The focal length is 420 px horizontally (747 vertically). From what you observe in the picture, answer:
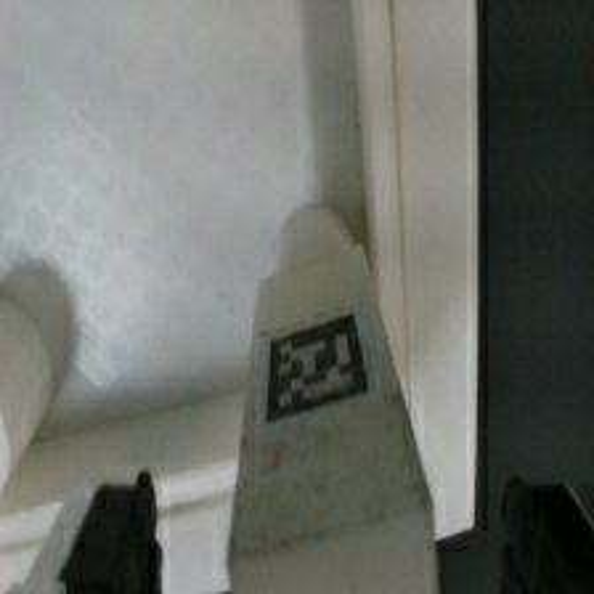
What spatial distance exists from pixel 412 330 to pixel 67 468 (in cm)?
12.3

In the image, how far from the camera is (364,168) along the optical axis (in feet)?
0.436

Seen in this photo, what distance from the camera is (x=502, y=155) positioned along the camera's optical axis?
142mm

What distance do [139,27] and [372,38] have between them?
73 mm

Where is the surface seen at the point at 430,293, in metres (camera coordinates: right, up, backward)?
(0.038, 0.000, -0.122)

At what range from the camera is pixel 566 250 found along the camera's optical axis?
15.0 centimetres

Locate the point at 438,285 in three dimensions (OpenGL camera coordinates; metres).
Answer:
(0.040, 0.001, -0.122)

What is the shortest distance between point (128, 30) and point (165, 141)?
0.070 ft

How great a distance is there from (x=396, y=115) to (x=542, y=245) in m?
0.073

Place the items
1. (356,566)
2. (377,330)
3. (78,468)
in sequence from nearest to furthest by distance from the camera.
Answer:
(356,566) < (377,330) < (78,468)

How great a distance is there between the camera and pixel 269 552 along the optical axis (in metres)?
0.065

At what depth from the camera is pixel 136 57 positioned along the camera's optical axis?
0.432 feet

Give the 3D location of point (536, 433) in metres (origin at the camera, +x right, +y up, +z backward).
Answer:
(0.093, -0.031, -0.166)

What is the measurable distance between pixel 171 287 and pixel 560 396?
14.9 centimetres

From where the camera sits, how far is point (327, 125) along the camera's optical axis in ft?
0.450

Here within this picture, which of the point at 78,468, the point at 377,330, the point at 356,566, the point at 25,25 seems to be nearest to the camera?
the point at 356,566

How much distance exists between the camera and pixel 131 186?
0.140 metres

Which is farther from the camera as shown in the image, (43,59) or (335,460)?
(43,59)

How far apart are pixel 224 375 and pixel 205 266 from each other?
0.96 inches

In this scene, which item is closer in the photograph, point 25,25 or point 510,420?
point 25,25

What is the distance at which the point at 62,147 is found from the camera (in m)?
0.137

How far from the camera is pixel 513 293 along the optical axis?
0.153 metres

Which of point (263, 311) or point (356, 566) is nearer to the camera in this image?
point (356, 566)
